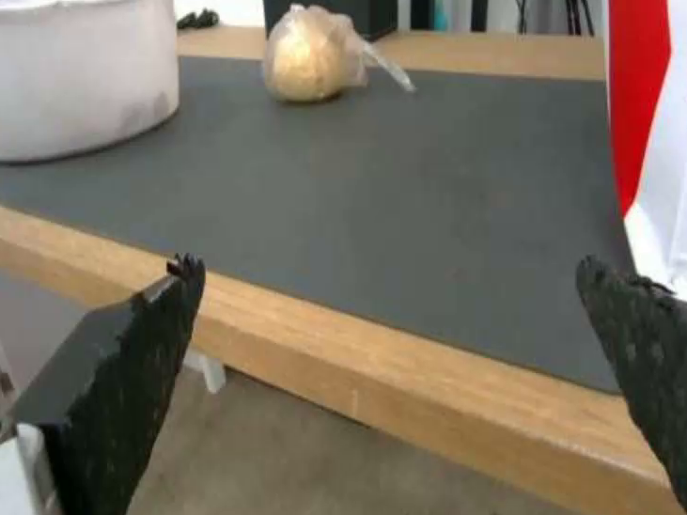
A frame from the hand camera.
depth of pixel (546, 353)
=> 22.0 centimetres
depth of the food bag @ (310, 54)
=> 47.2 centimetres
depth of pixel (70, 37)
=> 37.7 centimetres
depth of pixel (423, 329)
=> 23.9 centimetres
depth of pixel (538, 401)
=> 20.3 centimetres
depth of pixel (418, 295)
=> 25.9 centimetres
